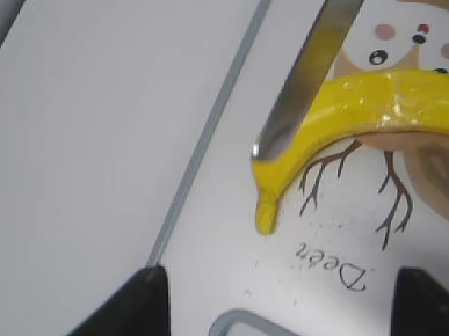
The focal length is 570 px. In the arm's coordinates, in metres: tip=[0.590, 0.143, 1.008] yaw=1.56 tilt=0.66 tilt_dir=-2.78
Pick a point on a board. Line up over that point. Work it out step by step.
Board: pixel (246, 75)
Where the gripper would land: (377, 310)
Error right in the image: about -0.081 m
Error up in the image: about 0.150 m
Image right, in the arm's axes = (cos(yaw), sin(yaw)) = (cos(1.56), sin(1.56)) = (0.011, 1.000)
Image up, in the arm's axes = (-sin(yaw), cos(yaw)) = (-1.000, 0.011)
Move = error right * image right + error up * image up = -0.081 * (0.011, 1.000) + 0.150 * (-1.000, 0.011) = (-0.151, -0.079) m
New position = tip + move = (0.590, 0.143) + (-0.151, -0.079) = (0.439, 0.064) m
Distance to move = sqrt((-0.151)^2 + (-0.079)^2) = 0.170 m
Lined up before the move (within 0.02 m)? 0.170 >= 0.02, so no
